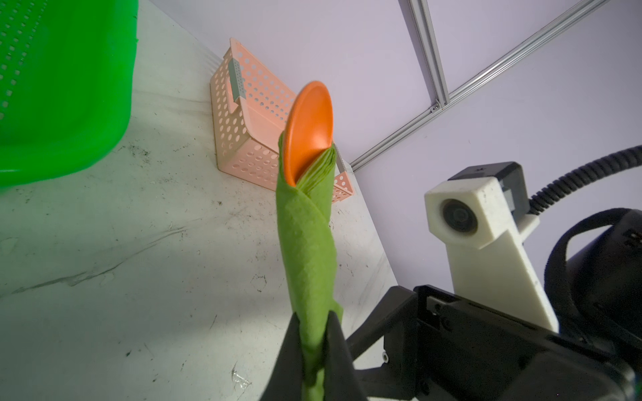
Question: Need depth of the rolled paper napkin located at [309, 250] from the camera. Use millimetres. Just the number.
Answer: 83

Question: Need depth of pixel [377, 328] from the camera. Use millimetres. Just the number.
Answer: 139

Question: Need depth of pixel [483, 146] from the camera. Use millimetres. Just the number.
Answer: 709

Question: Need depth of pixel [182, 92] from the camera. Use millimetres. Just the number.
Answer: 337

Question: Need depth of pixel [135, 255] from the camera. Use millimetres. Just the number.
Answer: 196

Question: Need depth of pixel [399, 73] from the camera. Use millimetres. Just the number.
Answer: 658

